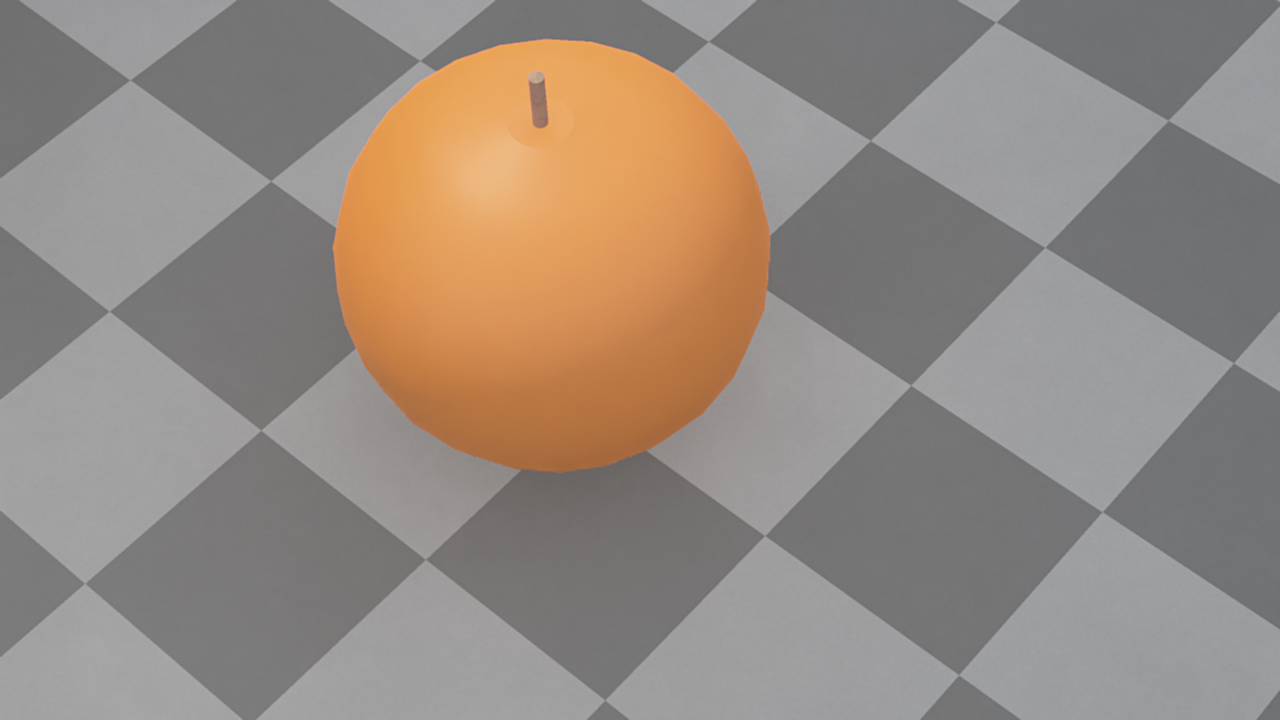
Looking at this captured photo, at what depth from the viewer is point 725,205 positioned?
1.151 ft

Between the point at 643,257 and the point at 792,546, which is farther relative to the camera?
the point at 792,546

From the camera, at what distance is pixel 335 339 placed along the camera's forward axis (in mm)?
405

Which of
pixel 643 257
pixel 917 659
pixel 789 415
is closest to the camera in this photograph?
pixel 643 257

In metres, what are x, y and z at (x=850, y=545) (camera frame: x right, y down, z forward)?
(0.035, 0.031, 0.377)

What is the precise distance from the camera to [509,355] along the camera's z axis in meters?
0.34

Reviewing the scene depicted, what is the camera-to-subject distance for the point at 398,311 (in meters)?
0.35

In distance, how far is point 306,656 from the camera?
0.37 meters

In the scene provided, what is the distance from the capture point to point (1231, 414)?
0.39 m

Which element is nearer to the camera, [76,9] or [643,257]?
[643,257]

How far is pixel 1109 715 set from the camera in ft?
1.17

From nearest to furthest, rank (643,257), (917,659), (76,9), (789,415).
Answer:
(643,257) → (917,659) → (789,415) → (76,9)

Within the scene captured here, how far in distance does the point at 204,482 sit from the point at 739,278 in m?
0.10

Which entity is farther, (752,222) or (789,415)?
(789,415)

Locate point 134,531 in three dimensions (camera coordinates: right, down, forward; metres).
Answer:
(-0.086, 0.029, 0.382)

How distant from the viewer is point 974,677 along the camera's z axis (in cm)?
36.2

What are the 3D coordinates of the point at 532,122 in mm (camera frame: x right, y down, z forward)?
(-16, -36, 345)

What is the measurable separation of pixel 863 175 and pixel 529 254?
106mm

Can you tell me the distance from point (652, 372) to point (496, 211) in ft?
0.11

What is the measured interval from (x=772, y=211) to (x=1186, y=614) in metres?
0.11

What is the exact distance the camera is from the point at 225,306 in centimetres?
41.0

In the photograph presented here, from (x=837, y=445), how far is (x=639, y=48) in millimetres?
100
